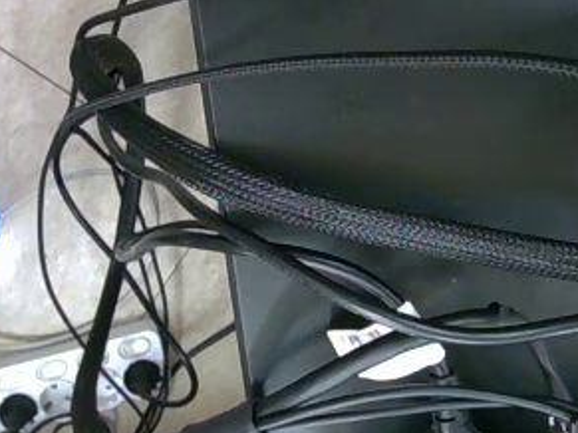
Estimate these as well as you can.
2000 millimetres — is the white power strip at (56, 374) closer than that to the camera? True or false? true
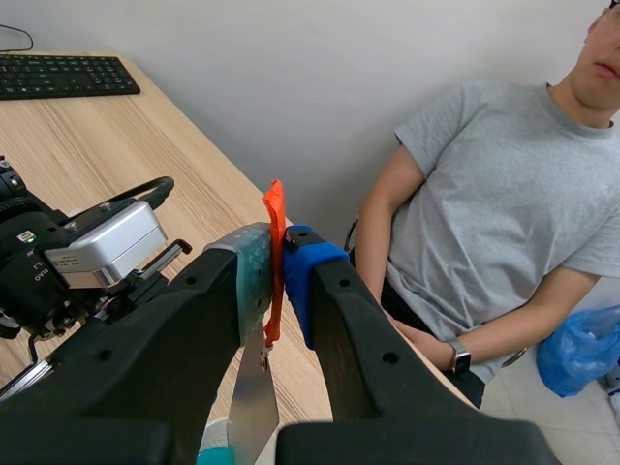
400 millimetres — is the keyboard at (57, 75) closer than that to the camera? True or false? false
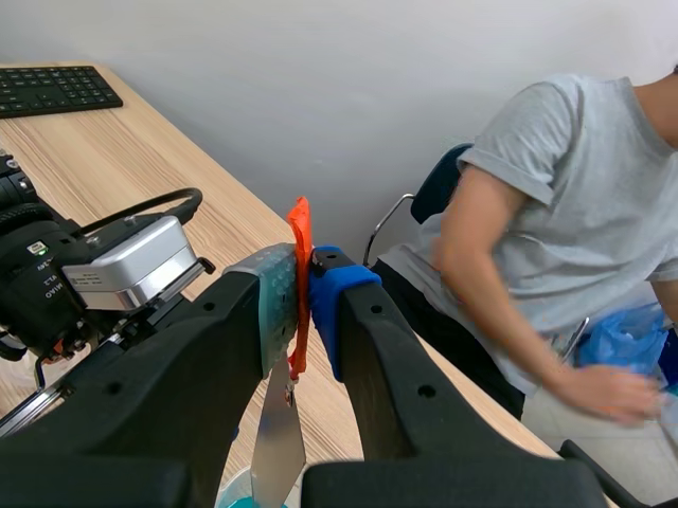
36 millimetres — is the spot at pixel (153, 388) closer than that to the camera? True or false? false
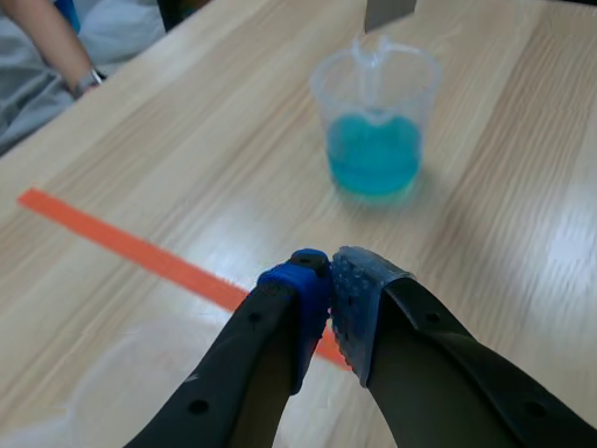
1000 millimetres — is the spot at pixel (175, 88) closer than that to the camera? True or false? true
